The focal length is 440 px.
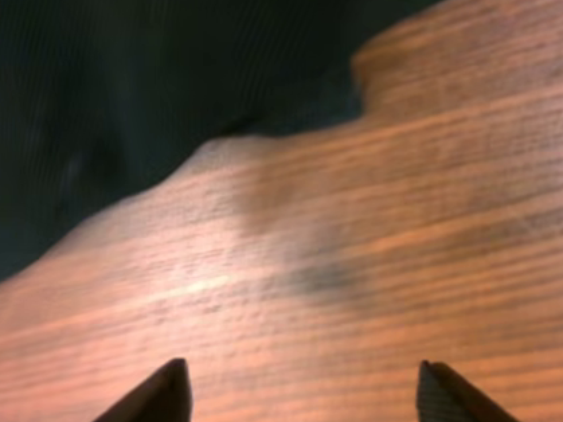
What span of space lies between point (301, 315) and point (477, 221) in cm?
5.4

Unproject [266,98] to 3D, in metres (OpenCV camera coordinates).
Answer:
(-0.003, -0.023, 0.090)

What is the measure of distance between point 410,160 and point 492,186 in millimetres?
19

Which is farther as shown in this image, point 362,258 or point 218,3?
point 362,258

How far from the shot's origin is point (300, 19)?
8.0 cm

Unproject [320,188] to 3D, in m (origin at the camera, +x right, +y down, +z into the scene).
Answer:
(0.009, -0.005, 0.099)

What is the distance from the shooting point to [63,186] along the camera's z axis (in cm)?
11.1

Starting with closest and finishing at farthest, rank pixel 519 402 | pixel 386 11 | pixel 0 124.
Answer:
pixel 386 11
pixel 0 124
pixel 519 402

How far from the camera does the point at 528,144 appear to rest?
0.279 ft

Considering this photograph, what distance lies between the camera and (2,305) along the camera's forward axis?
0.467 ft

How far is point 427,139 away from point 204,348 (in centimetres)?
9.2

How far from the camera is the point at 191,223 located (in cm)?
11.1

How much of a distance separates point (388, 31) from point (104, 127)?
0.064m

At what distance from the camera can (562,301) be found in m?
0.104

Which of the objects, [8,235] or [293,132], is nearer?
[293,132]

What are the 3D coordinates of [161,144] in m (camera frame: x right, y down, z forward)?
(-0.026, -0.015, 0.099)

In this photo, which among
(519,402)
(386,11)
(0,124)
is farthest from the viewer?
(519,402)

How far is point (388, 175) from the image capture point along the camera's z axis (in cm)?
9.4

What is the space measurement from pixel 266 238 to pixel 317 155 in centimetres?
2.6

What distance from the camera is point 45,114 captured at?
0.102 meters

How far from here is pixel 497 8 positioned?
7.4 centimetres

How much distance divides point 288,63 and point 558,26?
1.93 inches

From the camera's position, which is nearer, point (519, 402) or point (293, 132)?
point (293, 132)
